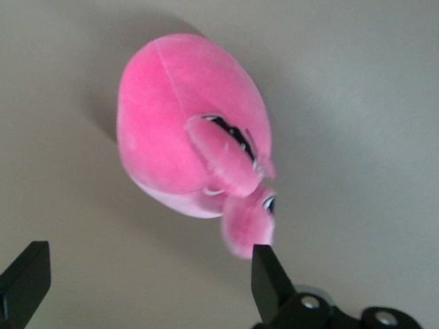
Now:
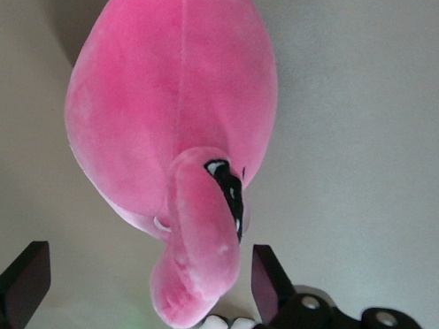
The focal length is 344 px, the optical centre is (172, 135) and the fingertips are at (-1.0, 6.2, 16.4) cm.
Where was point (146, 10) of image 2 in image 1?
[141, 68]
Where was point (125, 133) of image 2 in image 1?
[158, 139]
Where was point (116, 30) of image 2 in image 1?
[130, 89]
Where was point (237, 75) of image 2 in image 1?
[209, 74]
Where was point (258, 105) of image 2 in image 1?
[232, 86]
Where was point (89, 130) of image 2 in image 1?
[139, 153]
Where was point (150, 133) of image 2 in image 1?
[171, 129]
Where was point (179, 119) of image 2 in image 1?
[184, 112]
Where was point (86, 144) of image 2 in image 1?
[141, 162]
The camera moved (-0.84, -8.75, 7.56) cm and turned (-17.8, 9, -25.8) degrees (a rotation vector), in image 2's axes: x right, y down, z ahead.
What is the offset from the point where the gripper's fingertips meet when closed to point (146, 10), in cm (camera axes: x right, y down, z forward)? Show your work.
Match in image 1: (141, 68)
Lens distortion: small
Without the rotation = (141, 68) rotated by (17.8, -9, 25.8) degrees = (143, -75)
Parallax in y = -75 - 10 = -85 px
Pixels from centre = -75 - 135 = -210 px
Depth = (focal length · move down - pixels from centre · move ahead) / parallax = (344 · (-8.75) - (-210) · 7.56) / (-85) = (-3010 - (-1587.6)) / (-85) = -1422.4 / (-85) = 16.7 cm
Right of the camera = (x - centre x) · depth / focal length = (146 - 172) · 16.7 / 344 = -1.3 cm
Down from the camera = (y - centre y) · depth / focal length = (10 - 135) · 16.7 / 344 = -6.1 cm
From the fingertips = (right, down, depth) - fingertips = (-1.3, -6.1, 16.7) - (-1.0, 6.2, 16.4) = (-0.3, -12.3, 0.3) cm
Between the fingers? no
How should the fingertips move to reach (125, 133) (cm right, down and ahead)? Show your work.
Match in image 1: (158, 139)
Lens distortion: small
Without the rotation = (158, 139) rotated by (17.8, -9, 25.8) degrees = (127, 12)
Parallax in y = 12 - 133 = -121 px
Pixels from centre = 12 - 135 = -123 px
Depth = (focal length · move down - pixels from centre · move ahead) / parallax = (344 · (-8.75) - (-123) · 7.56) / (-121) = (-3010 - (-929.88)) / (-121) = -2080.12 / (-121) = 17.2 cm
Right of the camera = (x - centre x) · depth / focal length = (125 - 172) · 17.2 / 344 = -2.4 cm
Down from the camera = (y - centre y) · depth / focal length = (133 - 135) · 17.2 / 344 = -0.1 cm
From the fingertips = (right, down, depth) - fingertips = (-2.4, -0.1, 17.2) - (-1.0, 6.2, 16.4) = (-1.4, -6.3, 0.8) cm
Between the fingers? no
